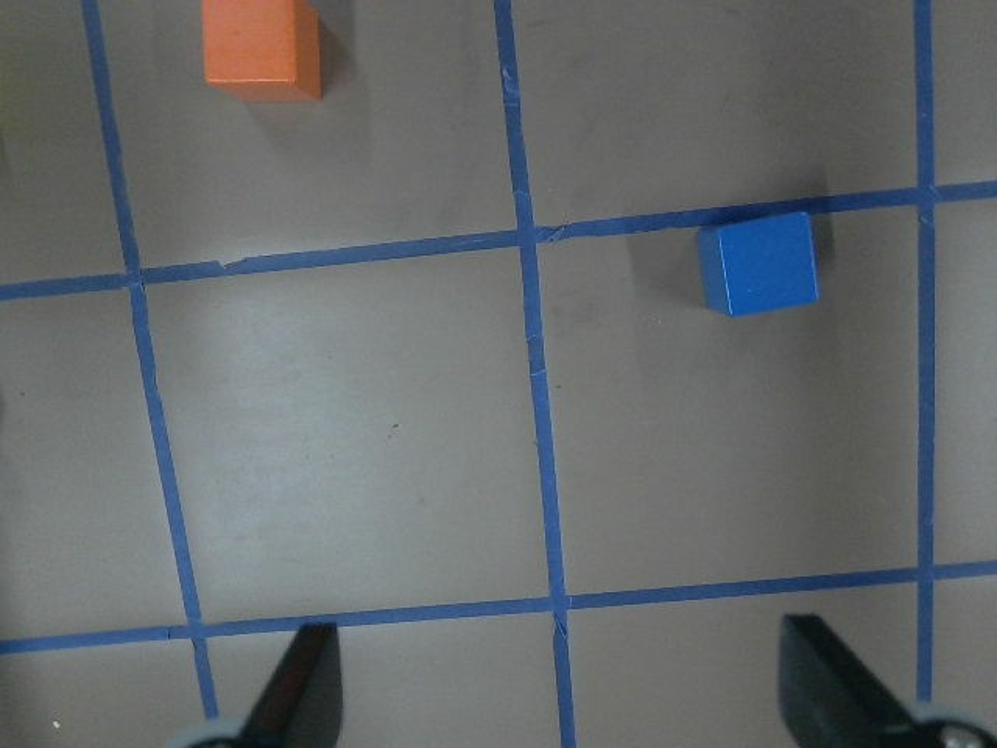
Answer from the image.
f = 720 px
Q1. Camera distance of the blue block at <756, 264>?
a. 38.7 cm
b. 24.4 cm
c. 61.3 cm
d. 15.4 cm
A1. a

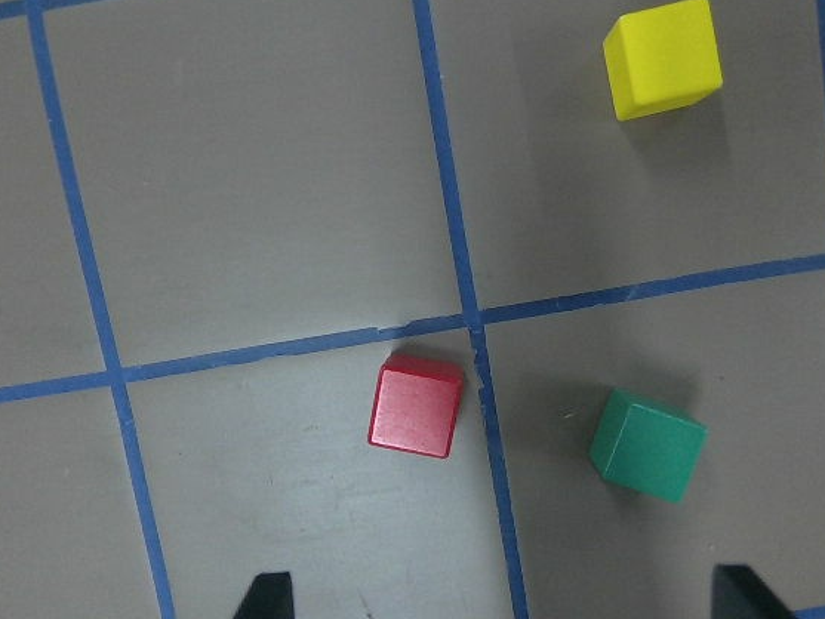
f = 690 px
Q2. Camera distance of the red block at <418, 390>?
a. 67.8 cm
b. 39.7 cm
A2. b

